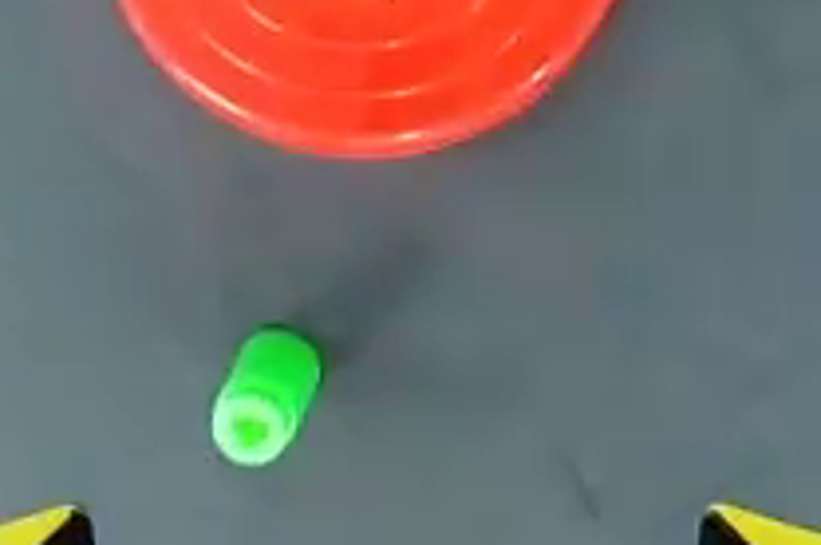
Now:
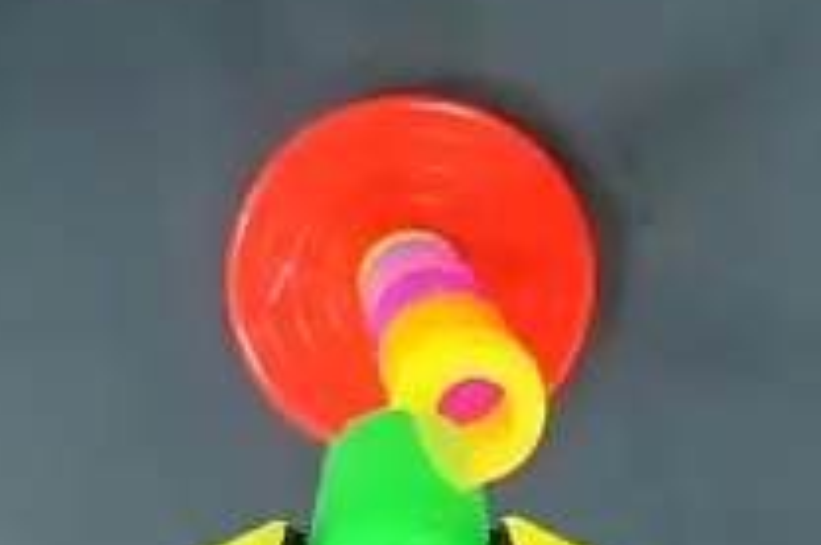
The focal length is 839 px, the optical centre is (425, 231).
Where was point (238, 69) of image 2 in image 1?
out of view
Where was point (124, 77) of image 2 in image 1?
out of view
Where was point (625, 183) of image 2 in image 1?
out of view
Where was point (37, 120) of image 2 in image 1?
out of view
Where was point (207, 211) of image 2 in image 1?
out of view
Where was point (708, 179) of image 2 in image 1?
out of view
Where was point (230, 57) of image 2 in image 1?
out of view
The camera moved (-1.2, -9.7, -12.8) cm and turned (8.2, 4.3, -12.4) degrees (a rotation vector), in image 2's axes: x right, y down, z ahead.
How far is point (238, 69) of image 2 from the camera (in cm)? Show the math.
Match in image 1: out of view, so can't triangulate
Estimated depth ≈ 39.2 cm
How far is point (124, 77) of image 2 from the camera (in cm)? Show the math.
Match in image 1: out of view, so can't triangulate
Estimated depth ≈ 39.0 cm
